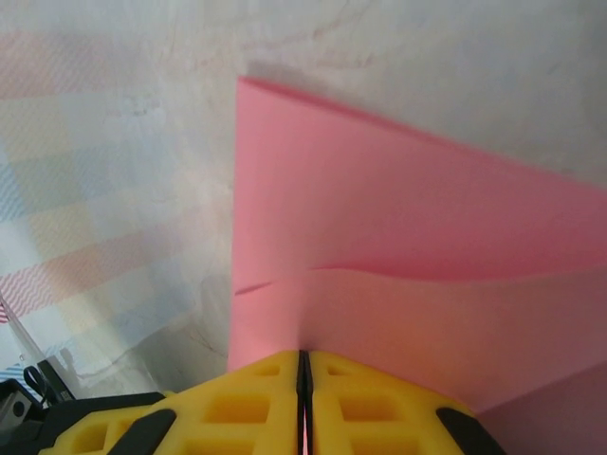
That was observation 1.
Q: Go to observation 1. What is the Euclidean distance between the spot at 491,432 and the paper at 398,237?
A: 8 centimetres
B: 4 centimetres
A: B
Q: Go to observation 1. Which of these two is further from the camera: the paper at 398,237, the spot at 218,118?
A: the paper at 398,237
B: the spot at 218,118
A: B
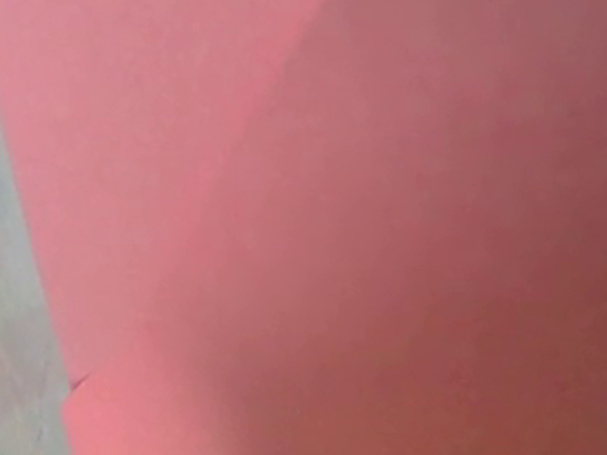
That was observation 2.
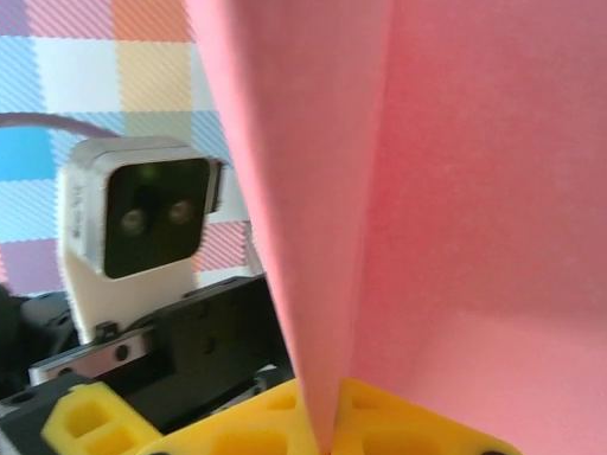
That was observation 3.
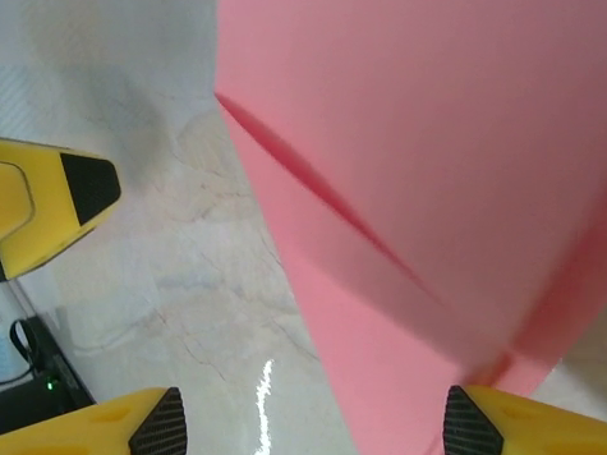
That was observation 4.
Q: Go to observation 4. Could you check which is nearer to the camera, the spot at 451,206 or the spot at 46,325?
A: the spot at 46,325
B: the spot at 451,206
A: B
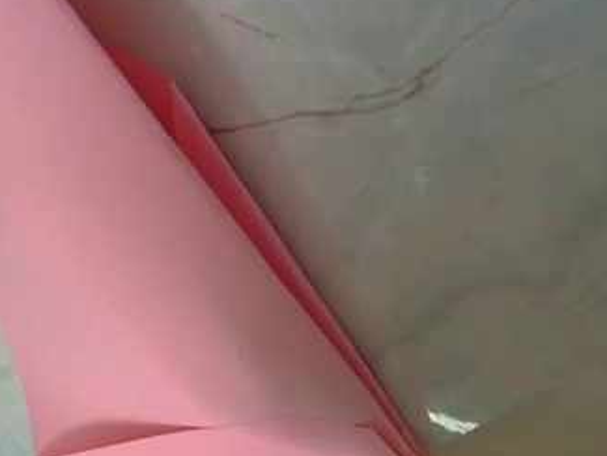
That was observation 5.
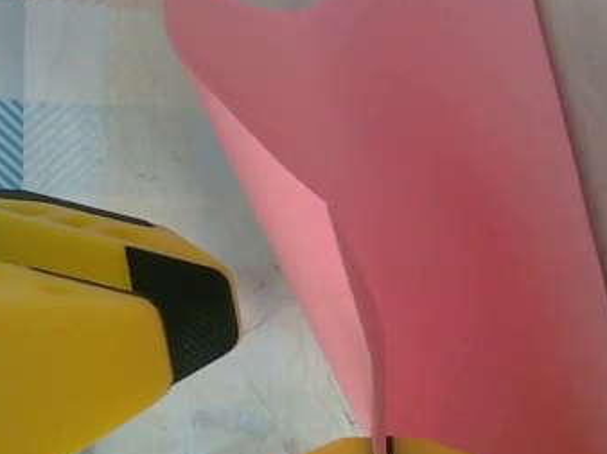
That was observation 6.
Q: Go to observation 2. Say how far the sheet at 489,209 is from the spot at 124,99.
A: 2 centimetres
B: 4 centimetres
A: B
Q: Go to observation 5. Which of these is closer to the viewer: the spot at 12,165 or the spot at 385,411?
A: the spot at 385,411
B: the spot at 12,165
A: A
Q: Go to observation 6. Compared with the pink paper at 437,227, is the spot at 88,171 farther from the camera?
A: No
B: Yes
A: B
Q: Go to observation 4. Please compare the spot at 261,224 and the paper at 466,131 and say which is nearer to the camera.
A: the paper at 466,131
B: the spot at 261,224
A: A
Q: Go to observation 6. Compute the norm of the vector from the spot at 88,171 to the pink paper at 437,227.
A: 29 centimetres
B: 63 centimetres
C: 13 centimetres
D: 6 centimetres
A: A
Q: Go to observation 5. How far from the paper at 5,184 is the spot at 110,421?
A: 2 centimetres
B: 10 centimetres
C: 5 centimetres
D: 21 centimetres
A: C
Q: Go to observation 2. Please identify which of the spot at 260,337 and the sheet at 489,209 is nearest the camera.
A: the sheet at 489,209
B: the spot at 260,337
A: A
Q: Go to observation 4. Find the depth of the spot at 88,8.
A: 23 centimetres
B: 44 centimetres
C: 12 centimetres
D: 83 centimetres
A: A
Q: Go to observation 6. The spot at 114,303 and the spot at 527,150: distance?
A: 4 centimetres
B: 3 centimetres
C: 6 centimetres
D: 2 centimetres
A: C
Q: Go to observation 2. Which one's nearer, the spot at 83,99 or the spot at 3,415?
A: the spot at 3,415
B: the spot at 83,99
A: B
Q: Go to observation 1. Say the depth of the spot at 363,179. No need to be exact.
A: 7 centimetres.
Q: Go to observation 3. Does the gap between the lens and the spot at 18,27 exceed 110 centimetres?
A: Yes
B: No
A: B
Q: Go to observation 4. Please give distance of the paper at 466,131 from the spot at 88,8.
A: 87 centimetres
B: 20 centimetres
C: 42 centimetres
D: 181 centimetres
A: B
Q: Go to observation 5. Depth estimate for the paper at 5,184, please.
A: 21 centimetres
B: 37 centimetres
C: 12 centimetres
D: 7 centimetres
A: C
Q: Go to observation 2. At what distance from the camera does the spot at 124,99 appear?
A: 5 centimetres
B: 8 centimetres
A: B
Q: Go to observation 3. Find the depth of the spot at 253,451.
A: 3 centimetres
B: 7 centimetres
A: B
